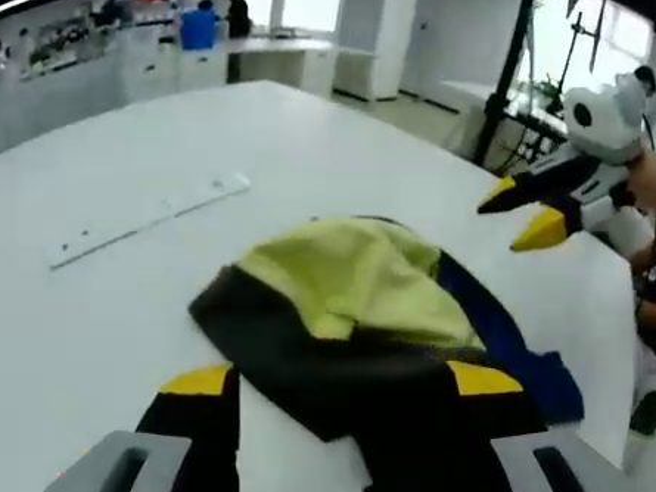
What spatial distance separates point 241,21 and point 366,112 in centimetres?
240.4

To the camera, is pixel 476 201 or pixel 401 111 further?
pixel 401 111

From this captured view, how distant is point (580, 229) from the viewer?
0.611ft

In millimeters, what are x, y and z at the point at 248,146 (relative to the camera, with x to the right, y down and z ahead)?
(-143, -177, 529)

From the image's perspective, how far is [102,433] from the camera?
0.153m

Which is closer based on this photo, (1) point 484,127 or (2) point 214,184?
(2) point 214,184

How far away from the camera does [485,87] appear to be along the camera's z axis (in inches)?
87.08

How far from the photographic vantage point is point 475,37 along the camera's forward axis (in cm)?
334.5

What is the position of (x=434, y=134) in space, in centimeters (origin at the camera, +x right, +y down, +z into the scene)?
(115.0, -120.8, 312.5)

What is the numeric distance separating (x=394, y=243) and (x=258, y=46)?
285.4 centimetres

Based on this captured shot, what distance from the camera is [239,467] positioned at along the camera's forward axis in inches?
6.45

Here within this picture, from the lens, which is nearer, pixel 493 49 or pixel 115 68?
pixel 115 68

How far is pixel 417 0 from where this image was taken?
3558 millimetres

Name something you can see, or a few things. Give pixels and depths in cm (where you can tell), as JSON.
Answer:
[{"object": "long white strip", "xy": [143, 220], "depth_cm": 34.0}, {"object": "white counter", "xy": [30, 333]}]

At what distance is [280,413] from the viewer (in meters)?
0.201

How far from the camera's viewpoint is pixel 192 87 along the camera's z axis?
76.28 inches

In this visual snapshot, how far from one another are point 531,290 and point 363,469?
0.293 meters

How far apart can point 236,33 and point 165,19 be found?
77.95 inches
